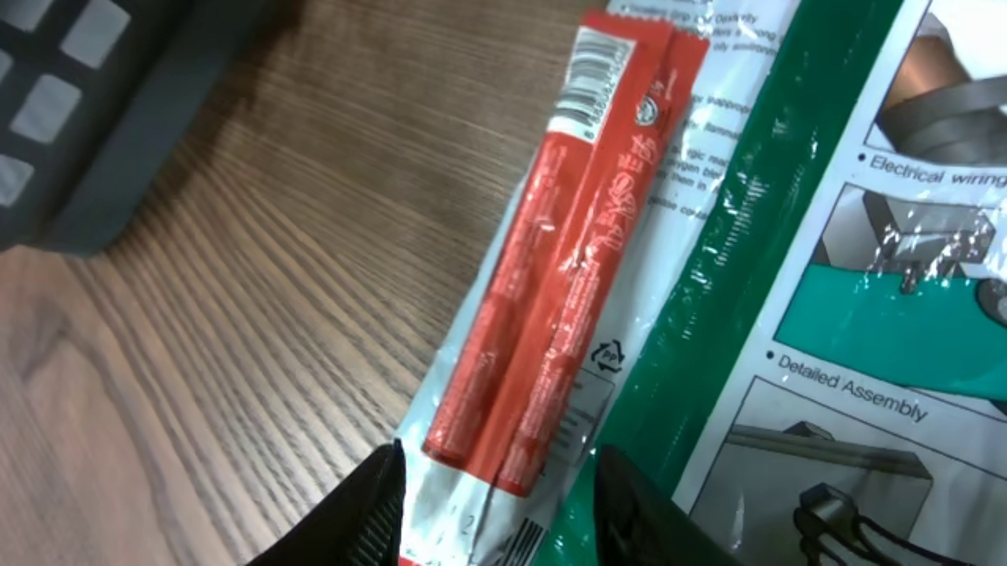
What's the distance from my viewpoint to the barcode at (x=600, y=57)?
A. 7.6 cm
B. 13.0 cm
B.
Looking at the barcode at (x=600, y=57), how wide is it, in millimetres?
13 mm
